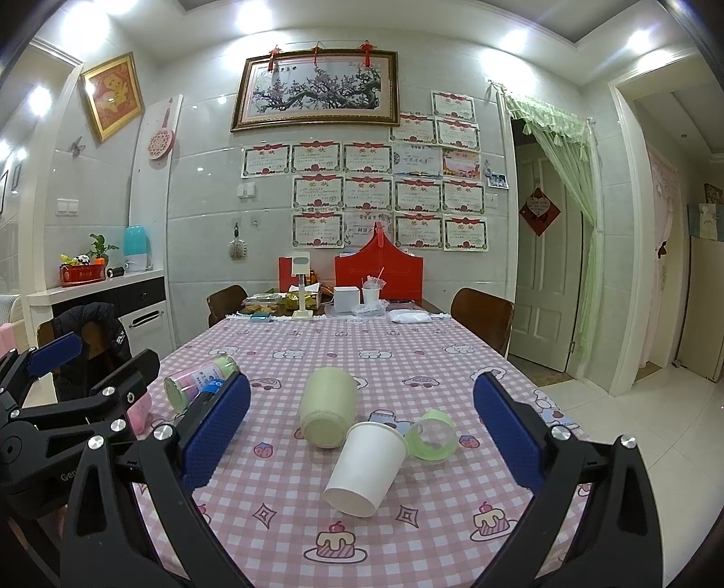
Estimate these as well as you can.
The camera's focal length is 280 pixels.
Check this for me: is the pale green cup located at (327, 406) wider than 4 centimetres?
Yes.

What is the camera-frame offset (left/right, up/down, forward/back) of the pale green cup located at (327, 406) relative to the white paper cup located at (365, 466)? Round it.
Left 5 centimetres; up 3 centimetres; forward 9 centimetres.

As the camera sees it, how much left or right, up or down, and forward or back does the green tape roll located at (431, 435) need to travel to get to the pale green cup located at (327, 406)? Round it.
Left 13 centimetres; up 4 centimetres; forward 1 centimetre.

